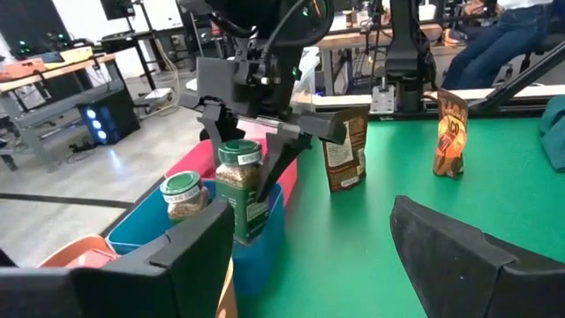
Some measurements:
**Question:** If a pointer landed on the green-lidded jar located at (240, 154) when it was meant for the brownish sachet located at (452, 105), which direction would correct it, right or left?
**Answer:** right

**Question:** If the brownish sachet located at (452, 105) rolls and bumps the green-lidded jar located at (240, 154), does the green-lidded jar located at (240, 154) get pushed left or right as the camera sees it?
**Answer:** left

